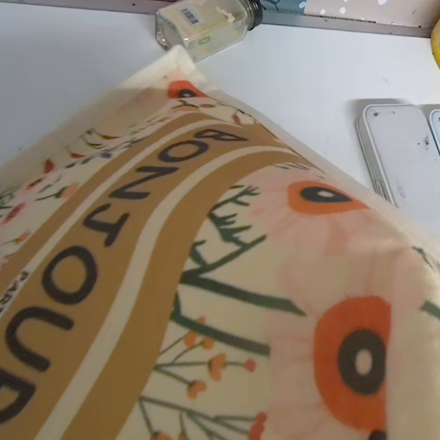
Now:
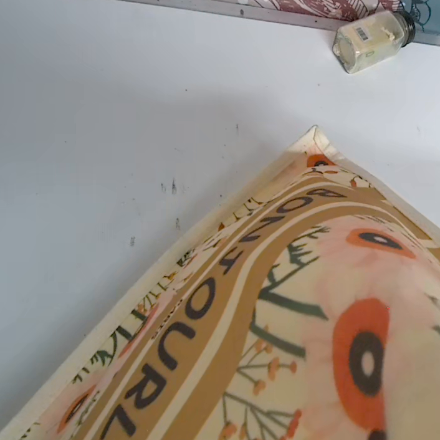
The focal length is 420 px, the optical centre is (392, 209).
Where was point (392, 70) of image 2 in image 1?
[240, 59]
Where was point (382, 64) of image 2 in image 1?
[226, 52]
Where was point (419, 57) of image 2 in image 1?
[272, 41]
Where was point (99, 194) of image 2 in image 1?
out of view
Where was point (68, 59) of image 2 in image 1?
out of view
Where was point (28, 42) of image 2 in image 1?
out of view
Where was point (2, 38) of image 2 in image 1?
out of view
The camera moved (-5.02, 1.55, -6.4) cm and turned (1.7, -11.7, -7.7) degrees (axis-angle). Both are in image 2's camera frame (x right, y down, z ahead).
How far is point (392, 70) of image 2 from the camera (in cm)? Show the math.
Match in image 1: (240, 59)
Lens distortion: small, but non-square pixels can throw off triangulation
Depth: about 57.0 cm
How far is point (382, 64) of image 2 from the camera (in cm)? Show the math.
Match in image 1: (226, 52)
Lens distortion: small, but non-square pixels can throw off triangulation
Depth: about 56.9 cm
